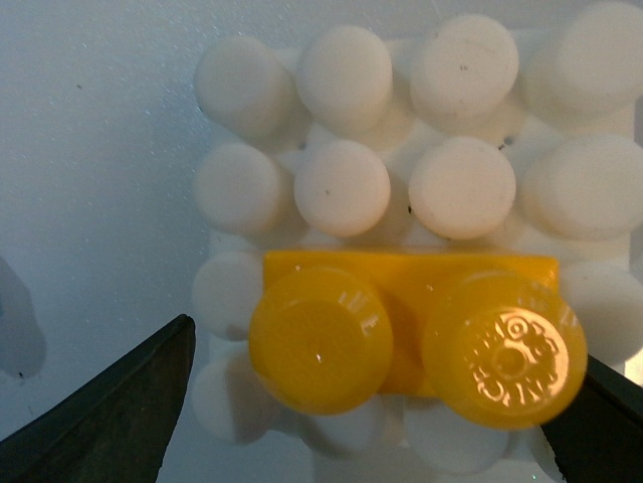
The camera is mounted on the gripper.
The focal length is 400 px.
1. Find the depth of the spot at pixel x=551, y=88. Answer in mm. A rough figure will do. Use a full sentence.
In camera coordinates, the spot at pixel x=551, y=88 has a depth of 96 mm.
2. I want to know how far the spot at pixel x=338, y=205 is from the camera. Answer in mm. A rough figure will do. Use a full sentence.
In camera coordinates, the spot at pixel x=338, y=205 has a depth of 106 mm.
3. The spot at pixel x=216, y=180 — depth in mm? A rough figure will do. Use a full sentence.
The spot at pixel x=216, y=180 lies at roughly 113 mm from the camera.
